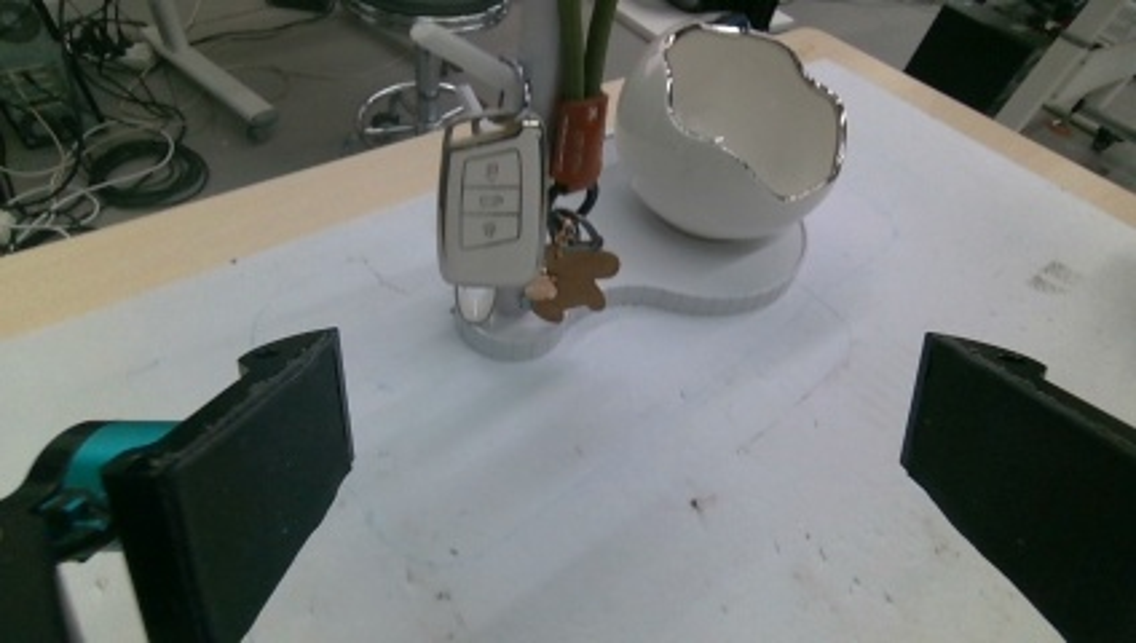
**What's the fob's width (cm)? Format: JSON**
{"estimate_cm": 3.9}

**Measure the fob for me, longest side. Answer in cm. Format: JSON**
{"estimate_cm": 5.9}

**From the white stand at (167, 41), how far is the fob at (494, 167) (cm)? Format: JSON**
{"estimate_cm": 171.5}

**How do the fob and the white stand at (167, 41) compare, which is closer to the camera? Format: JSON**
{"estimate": "fob"}

